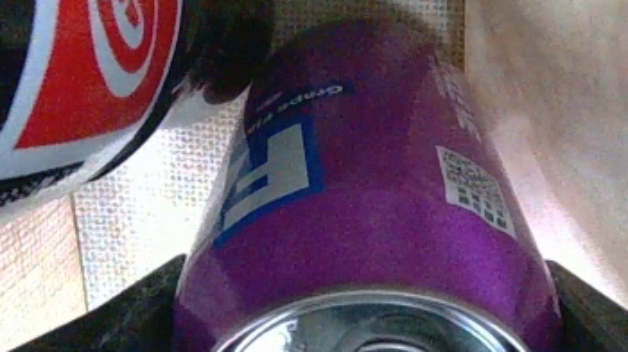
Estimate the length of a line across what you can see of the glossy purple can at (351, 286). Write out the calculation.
Actual size: about 5.9 cm
Opposite edges: (178, 286), (553, 286)
Size in the image = 553 - 178 = 375 px
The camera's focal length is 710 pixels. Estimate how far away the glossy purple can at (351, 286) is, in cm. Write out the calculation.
Depth = focal length * actual size / size in the image = 710 * 5.9 / 375 = 11.2 cm
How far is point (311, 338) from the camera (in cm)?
9.7
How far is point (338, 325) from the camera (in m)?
0.096
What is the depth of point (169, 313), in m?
0.115
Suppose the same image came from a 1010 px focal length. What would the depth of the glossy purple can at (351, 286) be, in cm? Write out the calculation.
Depth = focal length * actual size / size in the image = 1010 * 5.9 / 375 = 15.9 cm
